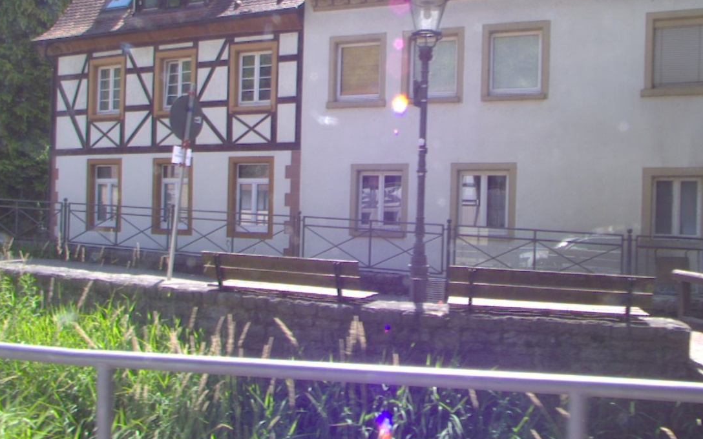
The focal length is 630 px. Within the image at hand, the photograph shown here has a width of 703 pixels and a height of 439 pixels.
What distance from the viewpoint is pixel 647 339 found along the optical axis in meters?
6.03

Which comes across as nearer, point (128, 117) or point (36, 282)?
point (36, 282)

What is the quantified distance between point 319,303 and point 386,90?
8.32m

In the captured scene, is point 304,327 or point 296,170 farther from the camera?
point 296,170

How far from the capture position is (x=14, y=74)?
1949cm

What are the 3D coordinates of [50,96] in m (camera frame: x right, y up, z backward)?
(-9.57, 3.77, -20.82)

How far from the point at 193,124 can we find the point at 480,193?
7.07 m

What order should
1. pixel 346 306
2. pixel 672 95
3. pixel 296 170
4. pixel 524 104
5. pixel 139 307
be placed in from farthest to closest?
1. pixel 296 170
2. pixel 524 104
3. pixel 672 95
4. pixel 139 307
5. pixel 346 306

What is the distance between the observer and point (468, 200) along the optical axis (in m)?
13.8

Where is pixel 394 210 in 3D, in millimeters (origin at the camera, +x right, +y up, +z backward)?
(992, 185, -14515)

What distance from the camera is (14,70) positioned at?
2006 cm

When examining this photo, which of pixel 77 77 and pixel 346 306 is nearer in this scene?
pixel 346 306

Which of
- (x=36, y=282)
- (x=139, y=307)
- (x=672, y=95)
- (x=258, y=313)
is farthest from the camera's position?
(x=672, y=95)

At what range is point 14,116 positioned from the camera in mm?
20162

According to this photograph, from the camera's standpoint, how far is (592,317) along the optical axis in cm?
638

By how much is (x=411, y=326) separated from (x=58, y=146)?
15256 mm

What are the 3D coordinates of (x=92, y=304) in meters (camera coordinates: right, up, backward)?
(-3.30, -1.05, -8.29)

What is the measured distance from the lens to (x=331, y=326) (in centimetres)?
681

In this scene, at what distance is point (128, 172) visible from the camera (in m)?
17.3

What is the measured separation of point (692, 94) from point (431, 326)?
8.58 meters

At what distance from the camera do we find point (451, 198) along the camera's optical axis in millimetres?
13633

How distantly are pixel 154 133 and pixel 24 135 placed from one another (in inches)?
250

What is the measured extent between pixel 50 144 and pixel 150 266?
9.72 m
